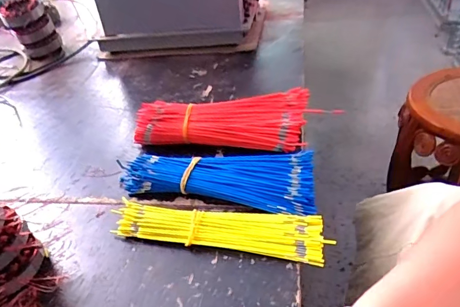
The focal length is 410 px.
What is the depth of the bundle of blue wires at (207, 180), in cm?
54.0
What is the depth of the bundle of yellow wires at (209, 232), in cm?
47.9
